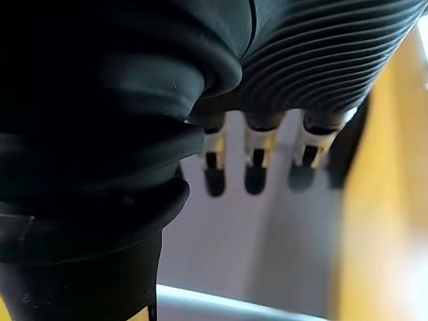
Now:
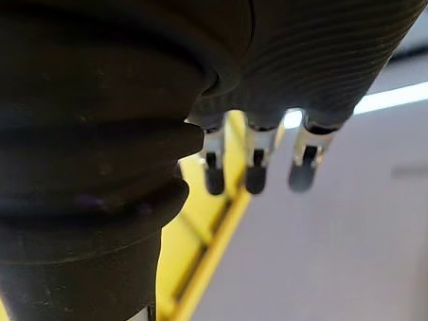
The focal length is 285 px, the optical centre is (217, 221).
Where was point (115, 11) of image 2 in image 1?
on the gripper
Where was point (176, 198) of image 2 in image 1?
on the gripper
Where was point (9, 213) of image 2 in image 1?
on the gripper
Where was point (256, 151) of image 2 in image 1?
on the gripper
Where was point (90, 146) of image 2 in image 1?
on the gripper
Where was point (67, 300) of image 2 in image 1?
on the gripper
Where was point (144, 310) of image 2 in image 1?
on the gripper
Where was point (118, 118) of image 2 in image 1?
on the gripper
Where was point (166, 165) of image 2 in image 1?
on the gripper
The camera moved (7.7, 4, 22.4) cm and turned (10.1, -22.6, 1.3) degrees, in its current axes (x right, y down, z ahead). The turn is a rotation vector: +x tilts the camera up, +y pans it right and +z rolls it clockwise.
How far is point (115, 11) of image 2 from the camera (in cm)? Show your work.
Match in image 1: it moves with the camera, so can't triangulate
Depth by eye ≈ 4.0 cm
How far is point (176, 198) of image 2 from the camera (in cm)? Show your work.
Match in image 1: it moves with the camera, so can't triangulate
Depth by eye ≈ 7.0 cm
